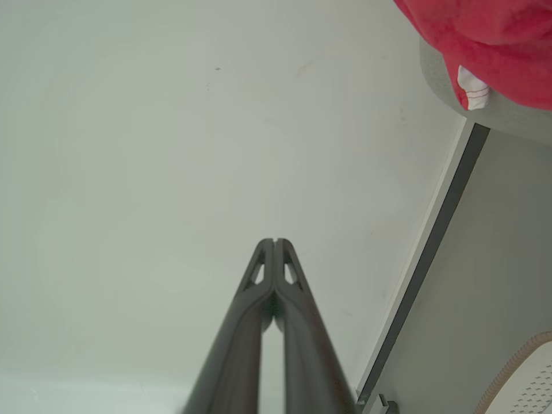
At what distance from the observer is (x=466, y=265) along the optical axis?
25.42 inches

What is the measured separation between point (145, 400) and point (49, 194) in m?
0.831

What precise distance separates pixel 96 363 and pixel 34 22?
3.101 ft

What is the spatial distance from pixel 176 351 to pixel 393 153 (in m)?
0.864

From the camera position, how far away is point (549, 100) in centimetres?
15.7

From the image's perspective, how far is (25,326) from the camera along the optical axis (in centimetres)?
79.7

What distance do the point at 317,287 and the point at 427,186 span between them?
39.0cm

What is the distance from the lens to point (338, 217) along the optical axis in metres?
0.695

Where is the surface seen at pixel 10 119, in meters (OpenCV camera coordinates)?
(-0.541, -0.179, 0.562)

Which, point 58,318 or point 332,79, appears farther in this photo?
point 58,318

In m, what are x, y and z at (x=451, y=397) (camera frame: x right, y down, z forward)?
(0.431, 0.467, 0.629)

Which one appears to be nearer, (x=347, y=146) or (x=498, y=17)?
(x=498, y=17)

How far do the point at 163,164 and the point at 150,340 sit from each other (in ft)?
1.896

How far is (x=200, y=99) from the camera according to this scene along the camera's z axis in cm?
56.9

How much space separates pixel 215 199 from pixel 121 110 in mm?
260

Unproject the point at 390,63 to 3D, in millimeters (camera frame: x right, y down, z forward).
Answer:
(222, -279, 557)

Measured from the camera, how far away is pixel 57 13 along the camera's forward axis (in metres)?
0.495

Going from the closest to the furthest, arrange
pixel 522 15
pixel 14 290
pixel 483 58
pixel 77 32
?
1. pixel 522 15
2. pixel 483 58
3. pixel 77 32
4. pixel 14 290

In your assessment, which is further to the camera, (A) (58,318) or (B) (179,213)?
(A) (58,318)

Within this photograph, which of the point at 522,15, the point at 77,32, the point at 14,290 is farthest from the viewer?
the point at 14,290

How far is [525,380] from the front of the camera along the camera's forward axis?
0.358 meters

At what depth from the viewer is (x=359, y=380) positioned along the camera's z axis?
96.9 centimetres

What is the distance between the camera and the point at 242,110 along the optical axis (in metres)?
0.582
